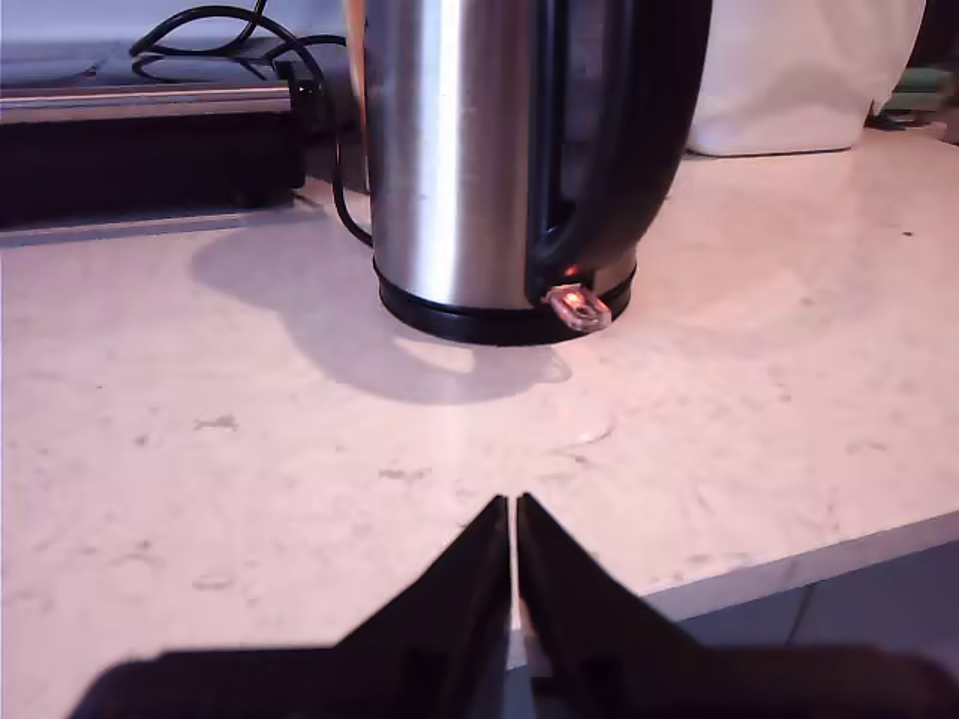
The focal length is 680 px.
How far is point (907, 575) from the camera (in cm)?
25.6
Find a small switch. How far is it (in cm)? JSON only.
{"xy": [579, 309], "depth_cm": 31.6}
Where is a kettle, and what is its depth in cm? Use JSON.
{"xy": [448, 149], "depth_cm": 29.4}
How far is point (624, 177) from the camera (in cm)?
23.8
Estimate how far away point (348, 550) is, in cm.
22.5
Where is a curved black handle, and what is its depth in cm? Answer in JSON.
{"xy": [637, 137], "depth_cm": 22.6}
